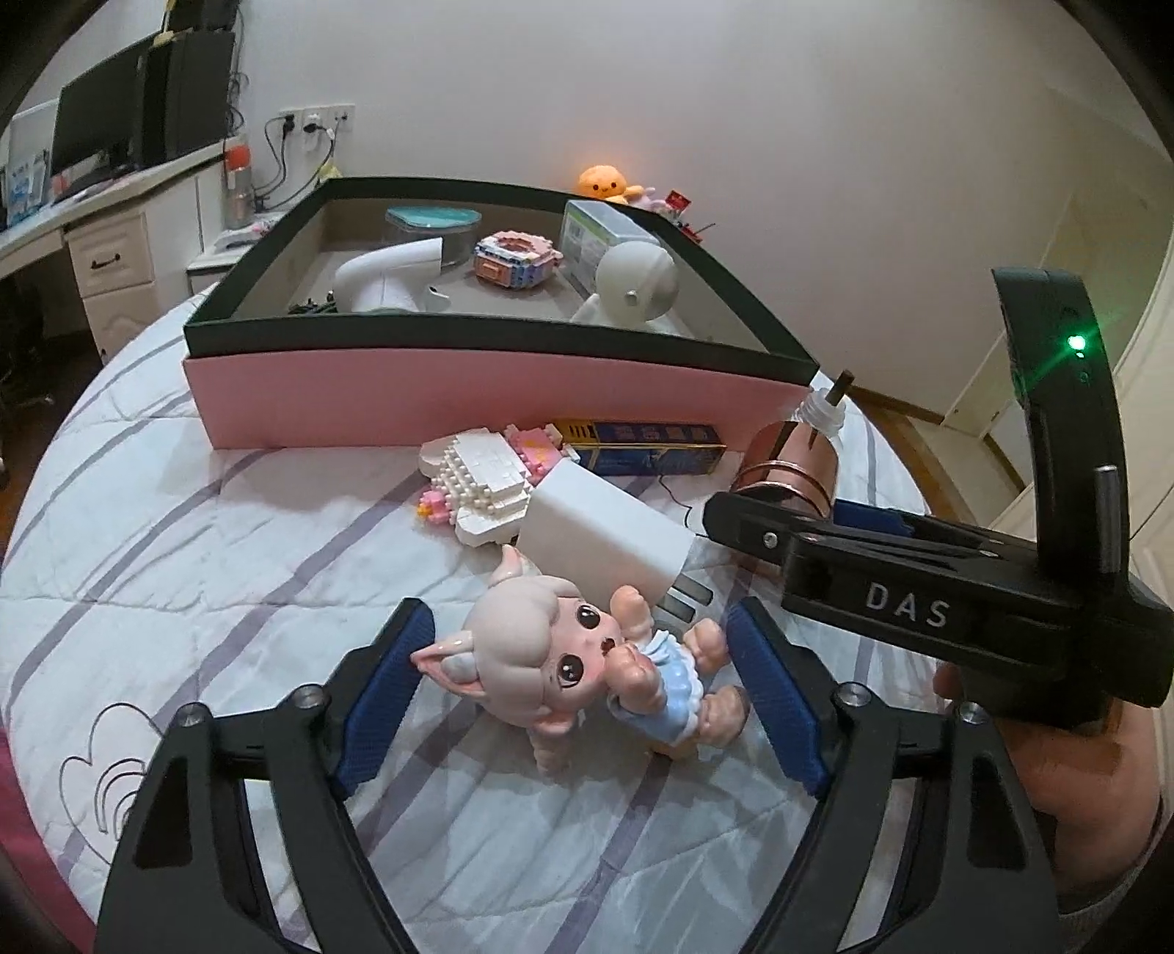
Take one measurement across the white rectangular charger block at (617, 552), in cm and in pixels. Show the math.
True size ≈ 4.8 cm
Edges: (530, 501), (672, 585)
Apparent size = √((672 - 530)² + (585 - 501)²) = 165 px
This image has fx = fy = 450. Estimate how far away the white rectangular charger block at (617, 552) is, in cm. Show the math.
Distance = focal length × true size / apparent size = 450 × 4.8 / 165 = 13.1 cm
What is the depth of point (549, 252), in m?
0.279
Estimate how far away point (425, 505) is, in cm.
15.1
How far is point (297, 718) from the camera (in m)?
0.061
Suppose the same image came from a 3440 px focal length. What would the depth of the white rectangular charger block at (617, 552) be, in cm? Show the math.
Distance = focal length × true size / apparent size = 3440 × 4.8 / 165 = 100.1 cm
